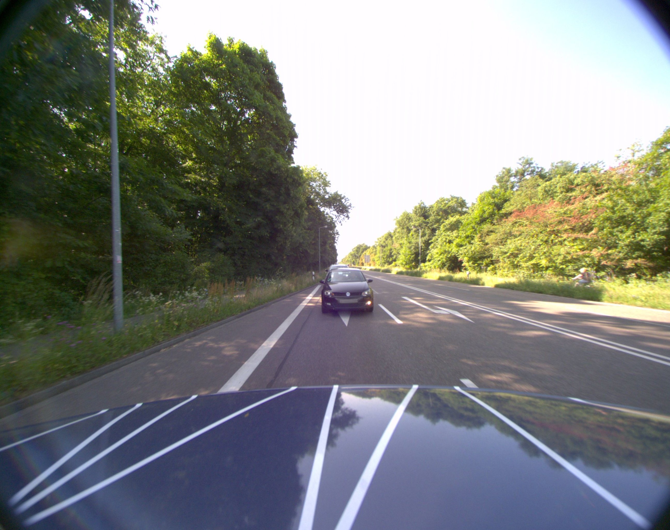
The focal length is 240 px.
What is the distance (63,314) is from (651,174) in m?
29.6

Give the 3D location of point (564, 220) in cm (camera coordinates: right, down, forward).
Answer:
(1707, -355, 1762)

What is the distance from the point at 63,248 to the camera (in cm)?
604

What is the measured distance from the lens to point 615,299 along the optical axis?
9619 mm

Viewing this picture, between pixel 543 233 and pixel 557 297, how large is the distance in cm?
1336

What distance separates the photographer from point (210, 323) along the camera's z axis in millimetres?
6275

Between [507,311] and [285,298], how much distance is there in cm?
912

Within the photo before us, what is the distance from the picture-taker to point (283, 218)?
16633mm

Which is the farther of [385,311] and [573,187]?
[573,187]

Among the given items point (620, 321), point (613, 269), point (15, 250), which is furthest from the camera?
point (613, 269)

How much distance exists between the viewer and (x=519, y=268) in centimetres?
2143

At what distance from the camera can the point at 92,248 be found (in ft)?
24.2

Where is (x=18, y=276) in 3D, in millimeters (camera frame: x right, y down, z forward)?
(-7855, 222, 5810)

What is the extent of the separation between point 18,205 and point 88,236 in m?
1.68

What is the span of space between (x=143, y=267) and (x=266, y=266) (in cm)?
1230

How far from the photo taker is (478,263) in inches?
1048

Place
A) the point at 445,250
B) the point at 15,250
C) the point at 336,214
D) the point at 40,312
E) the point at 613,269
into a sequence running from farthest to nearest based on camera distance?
the point at 336,214 > the point at 445,250 > the point at 613,269 > the point at 40,312 > the point at 15,250

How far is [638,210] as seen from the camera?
16110mm

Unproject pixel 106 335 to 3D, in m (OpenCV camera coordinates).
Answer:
(-4.09, 1.21, 4.19)

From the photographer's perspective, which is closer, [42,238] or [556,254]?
[42,238]

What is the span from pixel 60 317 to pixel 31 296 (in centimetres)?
90

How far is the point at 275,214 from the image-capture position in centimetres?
1715
